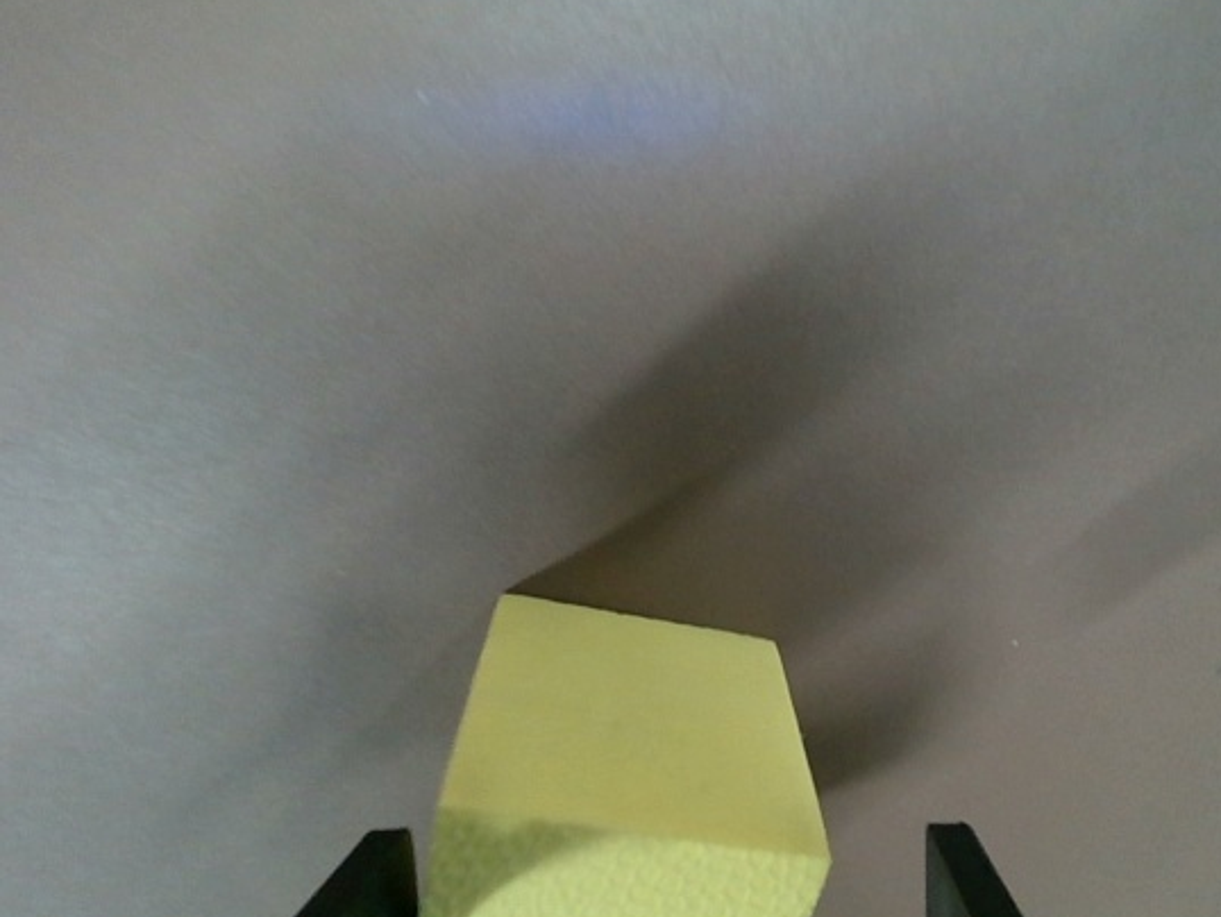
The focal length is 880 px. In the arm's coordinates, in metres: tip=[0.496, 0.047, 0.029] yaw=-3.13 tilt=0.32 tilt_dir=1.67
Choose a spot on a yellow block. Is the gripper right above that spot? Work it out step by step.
Yellow block: pixel (625, 870)
Spot straight below the gripper: (673, 838)
Error right in the picture: about -0.006 m
Error up in the picture: about 0.022 m (measured parallel to the ground, though from here the point appears below the landing spot)
Picture right, in the arm's axes = (cos(yaw), sin(yaw)) = (cos(-3.13), sin(-3.13)) = (-1.000, -0.012)
Picture up, in the arm's axes = (-sin(yaw), cos(yaw)) = (0.012, -1.000)
Move = error right * picture right + error up * picture up = -0.006 * (-1.000, -0.012) + 0.022 * (0.012, -1.000) = (0.006, -0.022) m
New position = tip + move = (0.496, 0.047) + (0.006, -0.022) = (0.502, 0.025) m
Distance to move = sqrt(0.006^2 + (-0.022)^2) = 0.023 m
Lined up (within 0.02 m)? 0.023 >= 0.02, so no
